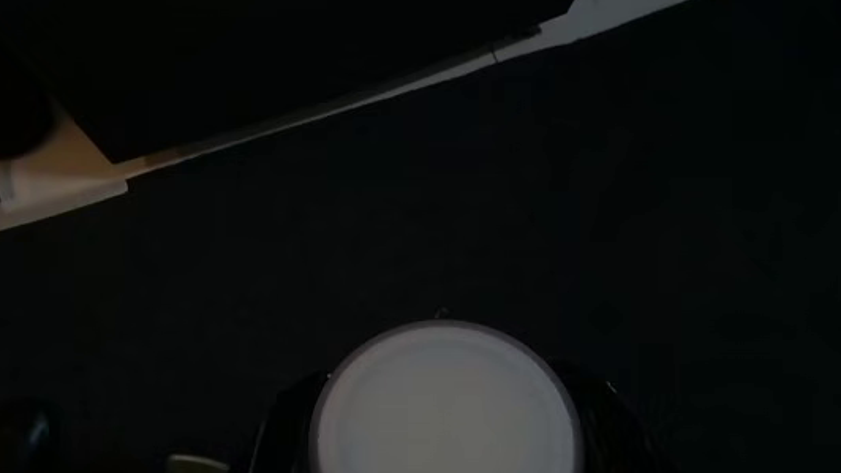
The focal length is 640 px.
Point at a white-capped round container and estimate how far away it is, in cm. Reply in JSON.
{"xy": [446, 440], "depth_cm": 7.8}
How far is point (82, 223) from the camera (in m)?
0.67
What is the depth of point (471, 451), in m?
0.08
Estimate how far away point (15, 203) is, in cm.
66.9
